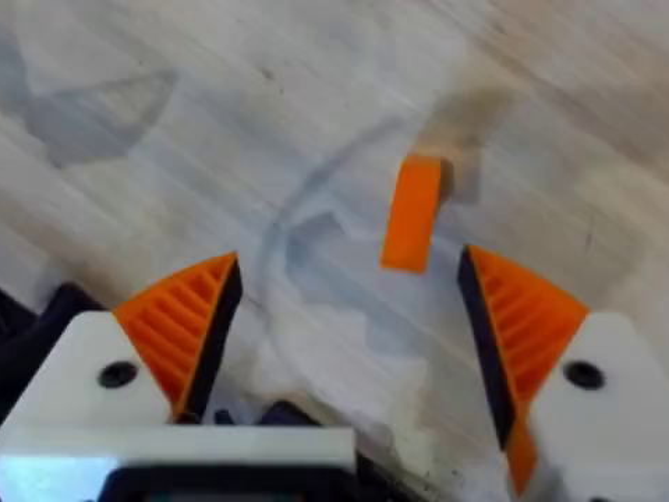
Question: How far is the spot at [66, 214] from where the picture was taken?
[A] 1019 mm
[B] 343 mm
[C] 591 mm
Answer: B

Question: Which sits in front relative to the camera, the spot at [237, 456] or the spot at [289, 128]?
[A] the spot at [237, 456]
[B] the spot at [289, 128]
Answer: A

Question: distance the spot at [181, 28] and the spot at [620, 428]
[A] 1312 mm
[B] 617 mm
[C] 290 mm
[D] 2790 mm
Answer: C

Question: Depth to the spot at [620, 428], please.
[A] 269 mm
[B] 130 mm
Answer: B

